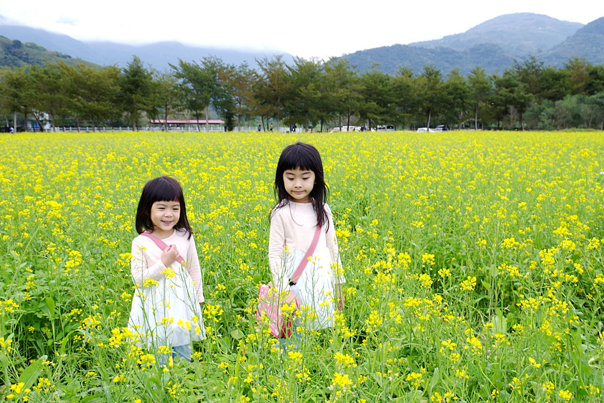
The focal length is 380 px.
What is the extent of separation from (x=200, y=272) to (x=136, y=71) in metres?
44.0

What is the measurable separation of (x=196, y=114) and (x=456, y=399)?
4803 centimetres

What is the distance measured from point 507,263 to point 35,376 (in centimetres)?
354

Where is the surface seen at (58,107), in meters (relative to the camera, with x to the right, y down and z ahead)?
(-23.71, -9.14, 38.88)

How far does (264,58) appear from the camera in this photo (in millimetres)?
43444

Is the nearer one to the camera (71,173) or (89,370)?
(89,370)

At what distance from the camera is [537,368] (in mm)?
1711

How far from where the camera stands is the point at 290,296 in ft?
7.60

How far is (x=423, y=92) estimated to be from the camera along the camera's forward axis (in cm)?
4958

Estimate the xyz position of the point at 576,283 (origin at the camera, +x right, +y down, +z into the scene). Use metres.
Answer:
(2.33, 0.70, 3.15)

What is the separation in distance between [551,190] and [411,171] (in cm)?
216

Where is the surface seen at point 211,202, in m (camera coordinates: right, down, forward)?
(-1.12, 0.02, 4.81)

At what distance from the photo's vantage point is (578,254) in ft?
11.5

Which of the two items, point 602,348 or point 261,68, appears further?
point 261,68

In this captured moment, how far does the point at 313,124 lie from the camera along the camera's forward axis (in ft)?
148

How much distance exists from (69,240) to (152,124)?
78347mm

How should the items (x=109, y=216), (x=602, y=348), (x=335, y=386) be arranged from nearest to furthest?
(x=335, y=386) → (x=602, y=348) → (x=109, y=216)

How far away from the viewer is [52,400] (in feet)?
5.42

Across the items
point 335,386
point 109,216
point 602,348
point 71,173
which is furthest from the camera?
point 71,173

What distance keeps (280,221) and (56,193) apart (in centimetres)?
413

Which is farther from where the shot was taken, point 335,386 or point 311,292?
point 311,292

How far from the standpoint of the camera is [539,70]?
4748cm

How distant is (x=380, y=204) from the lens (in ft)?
16.3
